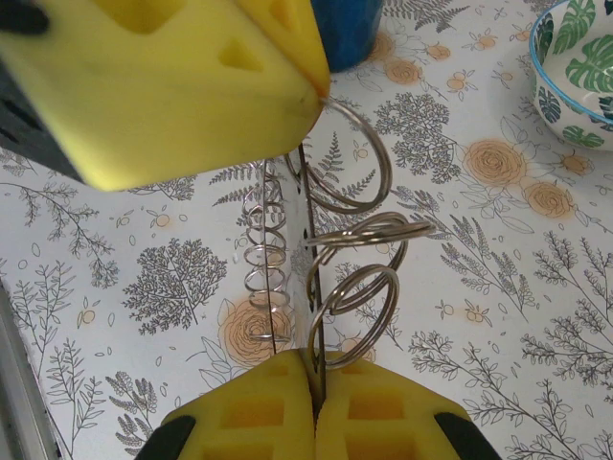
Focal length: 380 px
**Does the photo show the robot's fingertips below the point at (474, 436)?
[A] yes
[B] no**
B

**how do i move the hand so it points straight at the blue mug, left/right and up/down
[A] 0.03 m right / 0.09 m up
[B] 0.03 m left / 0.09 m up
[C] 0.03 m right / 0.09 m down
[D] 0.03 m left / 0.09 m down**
A

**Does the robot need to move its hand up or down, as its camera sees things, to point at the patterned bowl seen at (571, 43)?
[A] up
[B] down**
A

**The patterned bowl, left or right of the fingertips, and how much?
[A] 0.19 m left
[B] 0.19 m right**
B

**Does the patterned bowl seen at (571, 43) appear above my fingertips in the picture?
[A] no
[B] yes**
B

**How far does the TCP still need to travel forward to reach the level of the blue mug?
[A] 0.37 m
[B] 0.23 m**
B

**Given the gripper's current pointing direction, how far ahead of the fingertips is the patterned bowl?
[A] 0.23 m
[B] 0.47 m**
A

